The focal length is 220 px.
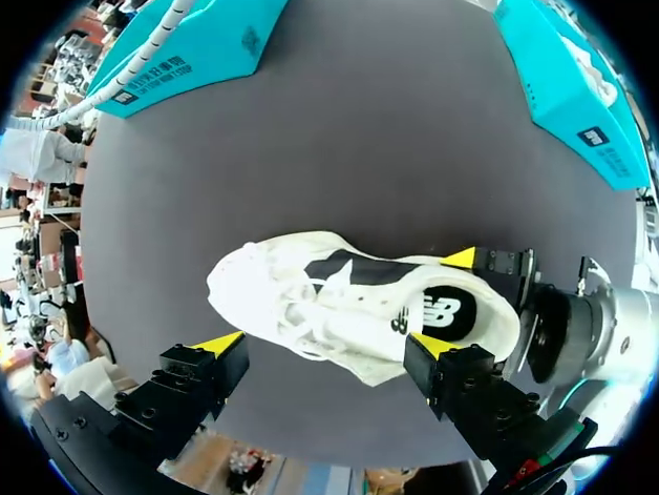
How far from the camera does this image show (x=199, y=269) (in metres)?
0.260

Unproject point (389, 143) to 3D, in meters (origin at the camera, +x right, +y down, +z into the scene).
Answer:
(0.066, -0.114, 0.218)

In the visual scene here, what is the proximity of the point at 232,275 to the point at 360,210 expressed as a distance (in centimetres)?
14.2

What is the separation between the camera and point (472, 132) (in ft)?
0.662

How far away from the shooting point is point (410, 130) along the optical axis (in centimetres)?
21.3

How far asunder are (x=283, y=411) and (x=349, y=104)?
1.401 ft

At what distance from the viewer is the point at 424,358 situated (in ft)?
0.280

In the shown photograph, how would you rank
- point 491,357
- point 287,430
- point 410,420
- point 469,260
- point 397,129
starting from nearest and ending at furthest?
point 491,357 → point 469,260 → point 397,129 → point 410,420 → point 287,430

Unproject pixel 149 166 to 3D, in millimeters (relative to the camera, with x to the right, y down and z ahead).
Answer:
(-299, -137, 261)

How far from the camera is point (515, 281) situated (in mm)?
209

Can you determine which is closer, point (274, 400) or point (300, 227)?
point (300, 227)

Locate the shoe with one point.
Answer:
[340,301]

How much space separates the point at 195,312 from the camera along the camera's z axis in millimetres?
268

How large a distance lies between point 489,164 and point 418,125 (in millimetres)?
100

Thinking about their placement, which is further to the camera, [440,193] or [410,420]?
[410,420]

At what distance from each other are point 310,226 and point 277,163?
8.2cm

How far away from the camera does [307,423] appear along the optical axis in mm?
263

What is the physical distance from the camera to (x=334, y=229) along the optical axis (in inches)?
9.19
